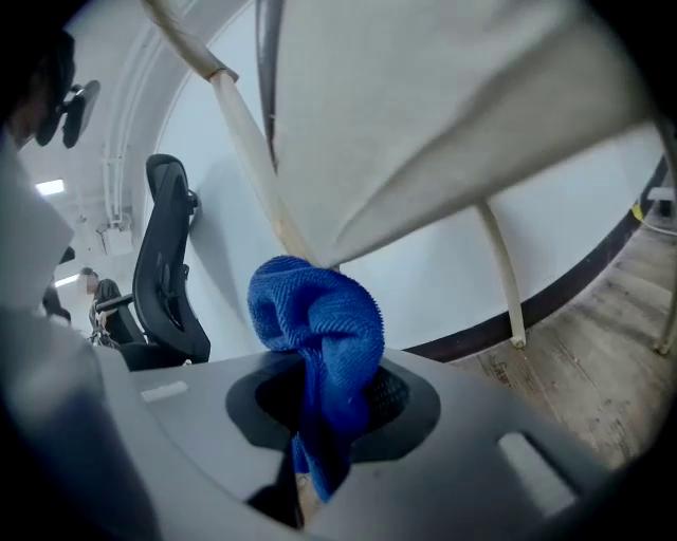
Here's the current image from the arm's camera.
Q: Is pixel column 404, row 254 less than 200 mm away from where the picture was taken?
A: Nope.
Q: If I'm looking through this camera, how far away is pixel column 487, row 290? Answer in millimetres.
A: 275 mm.
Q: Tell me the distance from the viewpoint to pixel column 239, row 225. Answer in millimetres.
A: 508 mm.
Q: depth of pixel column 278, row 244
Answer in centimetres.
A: 45 cm.
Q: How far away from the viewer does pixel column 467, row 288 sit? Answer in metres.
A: 0.29 m.
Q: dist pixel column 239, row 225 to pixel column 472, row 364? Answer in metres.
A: 0.82 m.
